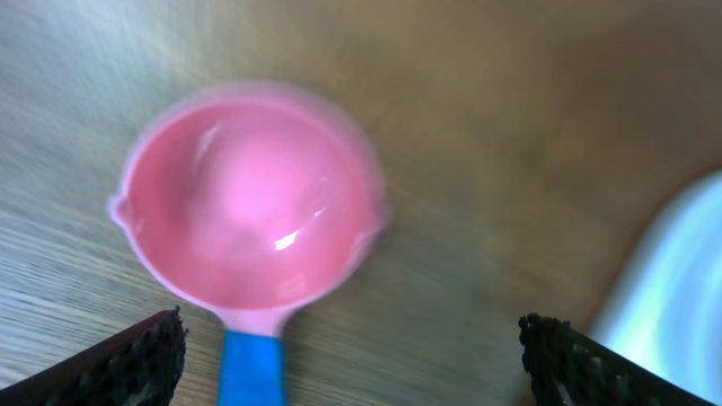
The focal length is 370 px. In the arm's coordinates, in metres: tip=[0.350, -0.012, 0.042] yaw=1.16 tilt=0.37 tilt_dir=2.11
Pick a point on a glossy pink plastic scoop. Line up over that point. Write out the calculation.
Glossy pink plastic scoop: at (249, 208)
Where the gripper would land: (331, 271)
Error right in the image: about -0.030 m
Error up in the image: about 0.025 m
Image right, in the arm's axes = (cos(yaw), sin(yaw)) = (cos(1.16), sin(1.16)) = (0.399, 0.917)
Image up, in the arm's axes = (-sin(yaw), cos(yaw)) = (-0.917, 0.399)
Move = error right * image right + error up * image up = -0.030 * (0.399, 0.917) + 0.025 * (-0.917, 0.399) = (-0.035, -0.018) m
New position = tip + move = (0.350, -0.012) + (-0.035, -0.018) = (0.315, -0.030) m
Distance to move = sqrt((-0.035)^2 + (-0.018)^2) = 0.039 m
Lined up already (within 0.02 m)? 0.039 >= 0.02, so no
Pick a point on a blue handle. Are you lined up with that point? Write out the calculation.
Blue handle: at (252, 360)
Where the gripper would land: (331, 271)
Error right in the image: about -0.030 m
Error up in the image: about -0.025 m
Image right, in the arm's axes = (cos(yaw), sin(yaw)) = (cos(1.16), sin(1.16)) = (0.399, 0.917)
Image up, in the arm's axes = (-sin(yaw), cos(yaw)) = (-0.917, 0.399)
Move = error right * image right + error up * image up = -0.030 * (0.399, 0.917) + (-0.025) * (-0.917, 0.399) = (0.011, -0.037) m
New position = tip + move = (0.350, -0.012) + (0.011, -0.037) = (0.361, -0.049) m
Distance to move = sqrt(0.011^2 + (-0.037)^2) = 0.039 m
Lined up (within 0.02 m)? 0.039 >= 0.02, so no
